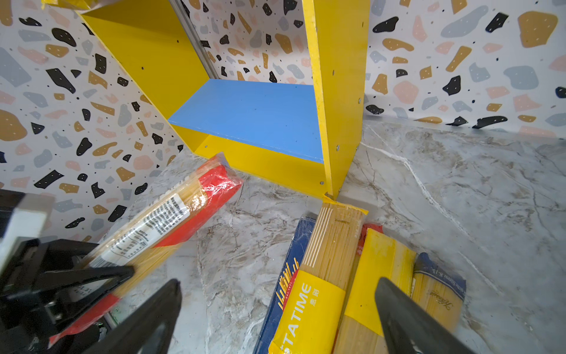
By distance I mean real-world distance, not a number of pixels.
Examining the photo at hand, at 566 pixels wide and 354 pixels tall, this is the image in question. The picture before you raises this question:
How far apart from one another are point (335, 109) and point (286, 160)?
264 mm

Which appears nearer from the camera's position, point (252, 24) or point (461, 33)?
point (461, 33)

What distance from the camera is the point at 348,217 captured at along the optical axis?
0.361 m

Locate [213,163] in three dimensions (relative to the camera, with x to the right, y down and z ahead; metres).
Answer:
(-0.086, -0.013, 0.263)

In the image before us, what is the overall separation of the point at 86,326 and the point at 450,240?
559 millimetres

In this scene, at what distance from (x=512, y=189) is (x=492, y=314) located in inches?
8.71

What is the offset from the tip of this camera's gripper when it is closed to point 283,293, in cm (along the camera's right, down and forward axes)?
(1.0, 14.6, 25.5)

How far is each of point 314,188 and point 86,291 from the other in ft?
1.333

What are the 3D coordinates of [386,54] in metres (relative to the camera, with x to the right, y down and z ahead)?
(0.256, -0.267, 0.472)

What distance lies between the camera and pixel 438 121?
0.515m

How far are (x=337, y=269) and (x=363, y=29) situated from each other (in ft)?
1.195

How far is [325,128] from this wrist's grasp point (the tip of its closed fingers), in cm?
23.5

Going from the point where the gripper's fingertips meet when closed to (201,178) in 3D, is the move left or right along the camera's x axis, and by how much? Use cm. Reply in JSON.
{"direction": "left", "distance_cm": 9.8}

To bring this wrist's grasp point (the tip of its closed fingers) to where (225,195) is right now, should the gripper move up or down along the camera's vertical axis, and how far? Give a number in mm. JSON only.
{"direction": "up", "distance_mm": 26}

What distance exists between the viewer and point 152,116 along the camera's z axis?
69.4cm

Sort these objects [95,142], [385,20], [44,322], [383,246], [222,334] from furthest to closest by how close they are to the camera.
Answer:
[95,142], [385,20], [222,334], [383,246], [44,322]

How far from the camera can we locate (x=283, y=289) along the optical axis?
35.4 centimetres

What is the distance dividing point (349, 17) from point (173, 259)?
56.2 cm

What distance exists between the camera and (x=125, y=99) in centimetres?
62.1

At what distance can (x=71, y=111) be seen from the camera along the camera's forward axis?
532 mm

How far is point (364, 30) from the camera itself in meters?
0.325

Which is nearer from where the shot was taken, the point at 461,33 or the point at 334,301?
the point at 334,301

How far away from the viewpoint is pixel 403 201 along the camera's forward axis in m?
0.411

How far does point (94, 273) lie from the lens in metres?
0.225

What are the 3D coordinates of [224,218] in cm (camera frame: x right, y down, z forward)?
(-13.9, 10.4, 50.8)

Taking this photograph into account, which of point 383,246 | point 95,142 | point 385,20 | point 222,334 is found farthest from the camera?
point 95,142
